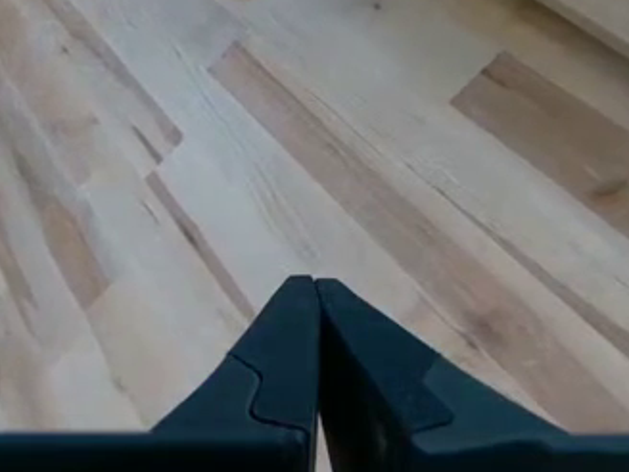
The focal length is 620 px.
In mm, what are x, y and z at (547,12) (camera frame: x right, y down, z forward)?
(134, -130, 363)

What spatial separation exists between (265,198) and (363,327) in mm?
313

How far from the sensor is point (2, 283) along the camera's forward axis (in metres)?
0.454

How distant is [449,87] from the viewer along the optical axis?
371 millimetres

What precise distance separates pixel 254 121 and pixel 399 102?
99 mm

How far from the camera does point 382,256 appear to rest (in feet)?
1.161

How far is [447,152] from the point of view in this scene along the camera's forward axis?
14.13 inches

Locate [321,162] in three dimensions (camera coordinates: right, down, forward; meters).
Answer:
(0.003, -0.046, 0.387)

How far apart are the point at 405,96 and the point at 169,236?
177mm

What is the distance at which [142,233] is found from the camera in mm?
420

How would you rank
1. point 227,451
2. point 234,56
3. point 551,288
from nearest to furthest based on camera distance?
1. point 227,451
2. point 551,288
3. point 234,56

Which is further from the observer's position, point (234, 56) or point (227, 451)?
point (234, 56)

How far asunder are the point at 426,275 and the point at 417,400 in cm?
28.0

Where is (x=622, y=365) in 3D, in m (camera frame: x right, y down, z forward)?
(0.138, 0.058, 0.297)

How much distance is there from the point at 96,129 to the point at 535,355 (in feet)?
1.141

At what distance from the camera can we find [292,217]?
0.383 m

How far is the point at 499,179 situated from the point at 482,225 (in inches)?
1.09

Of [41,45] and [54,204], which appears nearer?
[54,204]

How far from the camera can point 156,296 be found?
400 mm

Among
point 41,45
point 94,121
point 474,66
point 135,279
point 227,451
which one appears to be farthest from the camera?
point 41,45

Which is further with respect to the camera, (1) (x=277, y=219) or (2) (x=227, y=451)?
(1) (x=277, y=219)

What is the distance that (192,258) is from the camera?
40.0cm

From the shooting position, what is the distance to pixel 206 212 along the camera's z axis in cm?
40.7
